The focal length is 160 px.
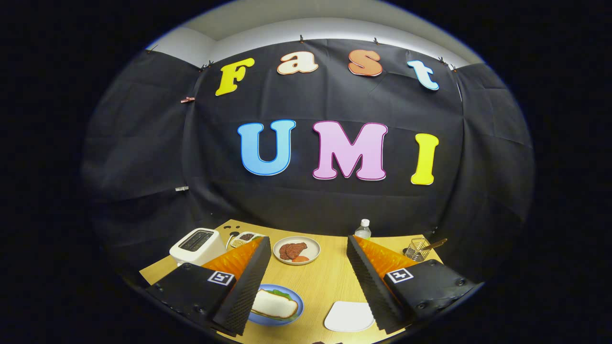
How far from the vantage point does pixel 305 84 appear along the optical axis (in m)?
0.686

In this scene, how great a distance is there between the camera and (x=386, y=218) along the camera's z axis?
28.86 inches

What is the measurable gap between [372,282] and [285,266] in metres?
0.560

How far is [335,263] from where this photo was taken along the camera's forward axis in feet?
1.739

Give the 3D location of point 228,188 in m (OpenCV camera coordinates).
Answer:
(-0.517, 0.074, 0.890)

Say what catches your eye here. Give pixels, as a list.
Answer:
- wire basket [417, 249]
- water bottle [363, 230]

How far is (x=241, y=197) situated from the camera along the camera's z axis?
88.0 cm

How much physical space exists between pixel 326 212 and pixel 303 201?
0.443 feet

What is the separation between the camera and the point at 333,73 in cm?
65.0

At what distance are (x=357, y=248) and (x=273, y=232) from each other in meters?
0.745

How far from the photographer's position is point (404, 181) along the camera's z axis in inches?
26.91

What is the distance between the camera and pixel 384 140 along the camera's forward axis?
2.186 feet

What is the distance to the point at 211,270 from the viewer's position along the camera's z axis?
66 mm

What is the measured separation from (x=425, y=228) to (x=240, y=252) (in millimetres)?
1001

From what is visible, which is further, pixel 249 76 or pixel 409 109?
pixel 249 76

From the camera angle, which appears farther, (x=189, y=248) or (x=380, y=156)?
(x=380, y=156)

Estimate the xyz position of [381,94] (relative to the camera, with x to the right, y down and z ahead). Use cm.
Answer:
(36.2, -48.6, 63.0)

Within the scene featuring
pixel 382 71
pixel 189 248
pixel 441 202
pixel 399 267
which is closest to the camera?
pixel 399 267
